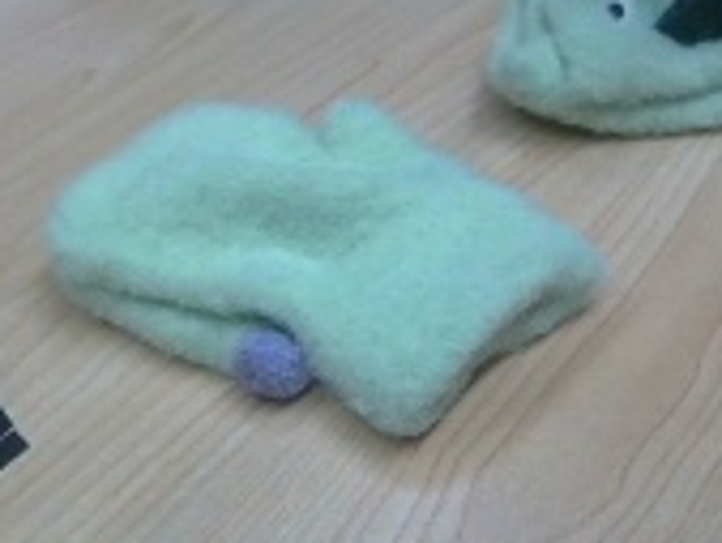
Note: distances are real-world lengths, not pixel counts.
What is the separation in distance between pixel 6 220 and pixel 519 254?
0.15m

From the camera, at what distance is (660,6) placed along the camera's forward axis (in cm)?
25.2

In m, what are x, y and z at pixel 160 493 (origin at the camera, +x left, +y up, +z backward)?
(0.037, -0.041, -0.171)

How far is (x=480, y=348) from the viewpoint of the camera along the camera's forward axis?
0.17m

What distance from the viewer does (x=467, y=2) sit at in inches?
13.12

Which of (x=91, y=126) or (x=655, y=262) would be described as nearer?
(x=655, y=262)

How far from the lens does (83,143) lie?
28.4cm

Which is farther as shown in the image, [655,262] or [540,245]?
[655,262]

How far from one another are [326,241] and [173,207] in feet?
0.12

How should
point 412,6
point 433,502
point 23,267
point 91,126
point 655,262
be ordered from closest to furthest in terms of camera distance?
point 433,502
point 655,262
point 23,267
point 91,126
point 412,6

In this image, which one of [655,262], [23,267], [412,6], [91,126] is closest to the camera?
[655,262]

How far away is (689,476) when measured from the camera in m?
0.16

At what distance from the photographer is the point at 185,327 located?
0.20m

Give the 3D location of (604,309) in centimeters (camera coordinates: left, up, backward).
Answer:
(-5.1, -0.8, -19.6)

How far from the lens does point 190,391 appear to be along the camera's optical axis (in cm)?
19.2

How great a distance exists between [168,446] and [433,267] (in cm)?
6.2

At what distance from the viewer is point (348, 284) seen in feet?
0.60

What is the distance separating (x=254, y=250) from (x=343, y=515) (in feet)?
0.20

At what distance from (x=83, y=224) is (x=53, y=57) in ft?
0.53

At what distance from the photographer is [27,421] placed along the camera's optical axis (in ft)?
0.62

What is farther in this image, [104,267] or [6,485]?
[104,267]

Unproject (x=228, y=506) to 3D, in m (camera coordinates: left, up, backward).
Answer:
(0.024, -0.042, -0.167)

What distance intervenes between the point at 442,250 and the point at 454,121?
0.288 ft
